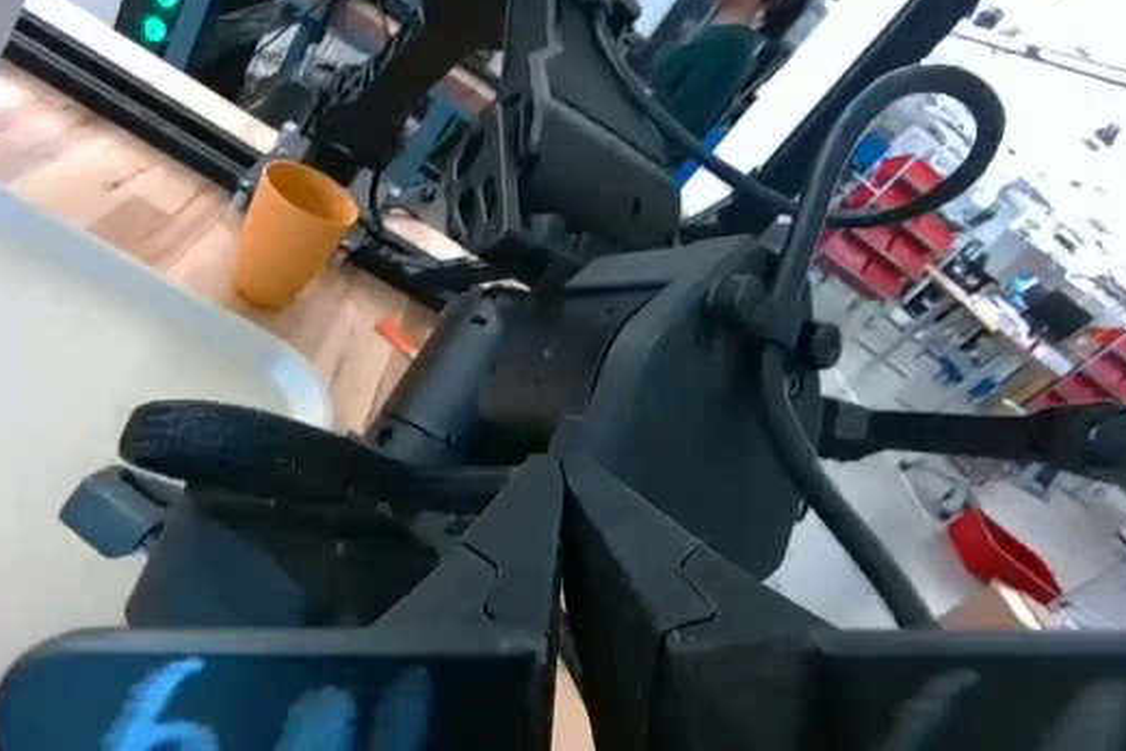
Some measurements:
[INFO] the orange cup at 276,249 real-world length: 12.0 cm
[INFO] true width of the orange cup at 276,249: 6.9 cm
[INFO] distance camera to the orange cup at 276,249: 54.7 cm
